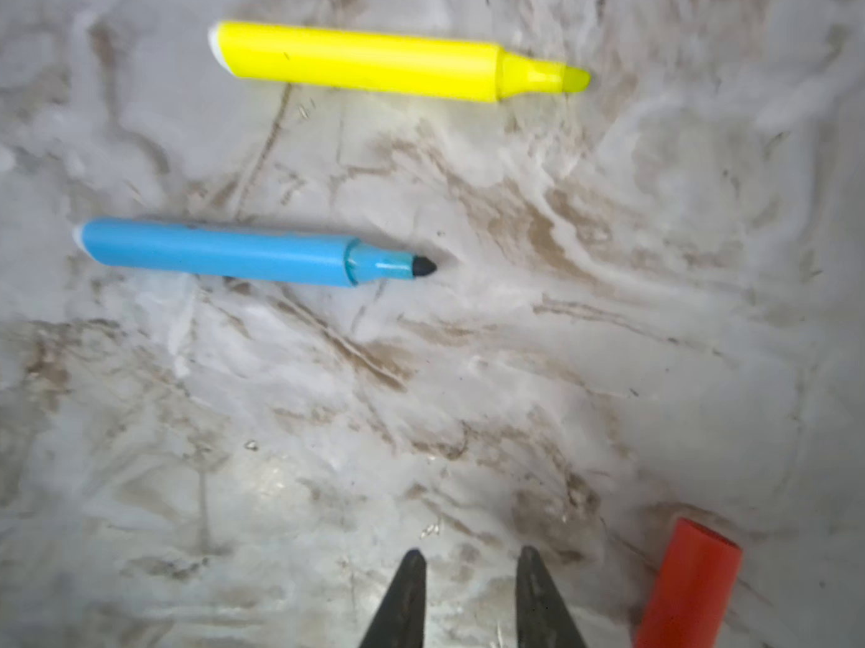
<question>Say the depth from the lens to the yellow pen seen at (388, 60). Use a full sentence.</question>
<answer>The camera sees the yellow pen seen at (388, 60) at a depth of 12.9 cm.</answer>
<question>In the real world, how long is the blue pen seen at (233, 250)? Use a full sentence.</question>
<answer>The longest measurement of the blue pen seen at (233, 250) is around 12.0 cm.</answer>
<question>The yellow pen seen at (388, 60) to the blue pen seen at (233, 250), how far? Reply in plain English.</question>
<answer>Straight-line distance, the yellow pen seen at (388, 60) to the blue pen seen at (233, 250): 7.3 cm.</answer>
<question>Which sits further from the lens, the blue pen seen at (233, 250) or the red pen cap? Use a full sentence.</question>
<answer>Comparing the red pen cap with the blue pen seen at (233, 250), the object at greater depth is the blue pen.</answer>
